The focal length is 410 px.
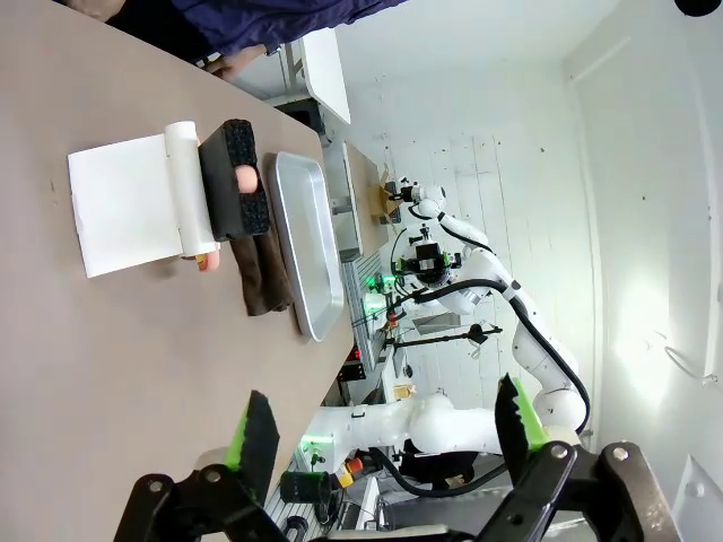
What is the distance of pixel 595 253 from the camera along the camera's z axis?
3372 mm

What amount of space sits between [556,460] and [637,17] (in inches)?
111.04

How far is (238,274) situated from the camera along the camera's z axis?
0.541 meters

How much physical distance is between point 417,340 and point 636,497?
2.853 metres

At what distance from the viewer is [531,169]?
3.378m

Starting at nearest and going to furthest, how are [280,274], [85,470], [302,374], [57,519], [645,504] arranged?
[645,504] → [57,519] → [85,470] → [280,274] → [302,374]

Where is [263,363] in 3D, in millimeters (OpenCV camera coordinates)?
(-156, 104, 582)

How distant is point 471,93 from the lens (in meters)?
3.314

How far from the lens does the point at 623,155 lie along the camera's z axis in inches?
97.77

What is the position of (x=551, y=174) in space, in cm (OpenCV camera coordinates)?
(164.8, -107.0, 334.4)

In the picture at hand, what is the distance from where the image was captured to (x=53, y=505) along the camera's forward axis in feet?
0.639

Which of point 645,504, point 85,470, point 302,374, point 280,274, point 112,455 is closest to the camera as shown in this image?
point 645,504

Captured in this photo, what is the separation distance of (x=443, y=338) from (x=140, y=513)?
2751mm

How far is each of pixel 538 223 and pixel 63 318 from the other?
12.292 ft

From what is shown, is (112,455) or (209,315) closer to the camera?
(112,455)

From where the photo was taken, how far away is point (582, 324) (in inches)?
141.53

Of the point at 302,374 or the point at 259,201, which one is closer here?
the point at 259,201

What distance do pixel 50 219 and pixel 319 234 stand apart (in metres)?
0.747

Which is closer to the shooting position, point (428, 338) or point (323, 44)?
point (323, 44)

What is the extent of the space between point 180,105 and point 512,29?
9.759 feet

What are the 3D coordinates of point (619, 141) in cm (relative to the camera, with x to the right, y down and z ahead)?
(183.8, -111.0, 247.5)

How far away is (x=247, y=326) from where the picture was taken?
0.551m

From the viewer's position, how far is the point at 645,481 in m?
0.074
